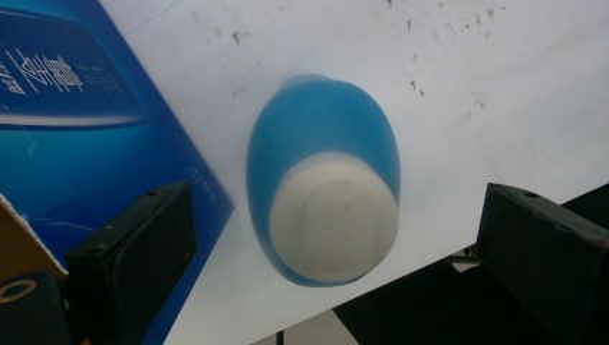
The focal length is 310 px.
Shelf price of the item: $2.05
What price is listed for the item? $2.05
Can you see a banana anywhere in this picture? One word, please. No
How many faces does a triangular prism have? Five faces
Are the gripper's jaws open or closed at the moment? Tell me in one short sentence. The gripper is open.
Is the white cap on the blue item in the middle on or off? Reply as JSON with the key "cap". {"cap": "on"}
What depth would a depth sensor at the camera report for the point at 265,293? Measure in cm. 29.4 cm
